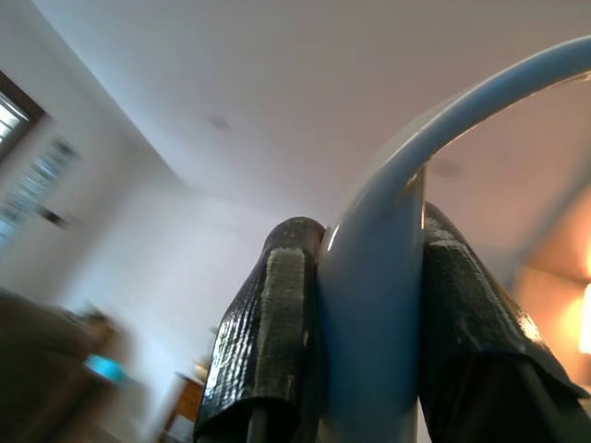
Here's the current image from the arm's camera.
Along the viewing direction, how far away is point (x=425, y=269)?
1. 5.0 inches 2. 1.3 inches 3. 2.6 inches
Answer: 3
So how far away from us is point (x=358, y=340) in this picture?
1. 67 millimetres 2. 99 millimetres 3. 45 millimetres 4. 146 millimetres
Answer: 1
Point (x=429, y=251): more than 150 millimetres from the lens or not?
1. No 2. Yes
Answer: 1
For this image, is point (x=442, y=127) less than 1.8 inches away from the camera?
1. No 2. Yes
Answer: 1
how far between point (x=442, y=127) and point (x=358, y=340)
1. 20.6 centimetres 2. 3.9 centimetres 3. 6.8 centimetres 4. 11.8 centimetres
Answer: 2
